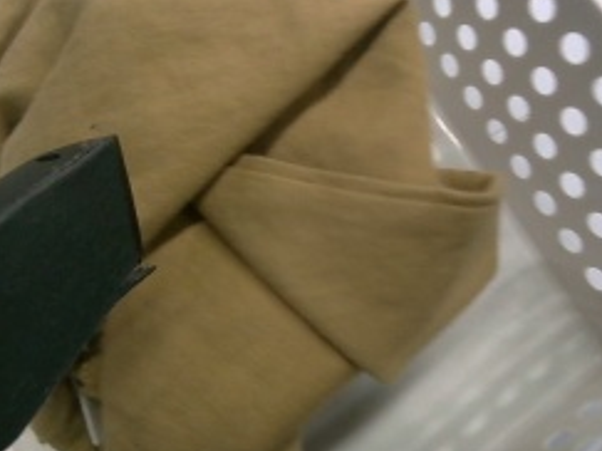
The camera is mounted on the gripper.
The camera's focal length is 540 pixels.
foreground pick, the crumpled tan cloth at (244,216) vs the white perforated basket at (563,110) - the crumpled tan cloth
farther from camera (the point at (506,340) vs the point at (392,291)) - the point at (506,340)
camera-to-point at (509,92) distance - 0.17m
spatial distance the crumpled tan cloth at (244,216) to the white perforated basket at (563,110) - 0.10m
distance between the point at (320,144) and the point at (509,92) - 0.09m
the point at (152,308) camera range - 0.11m
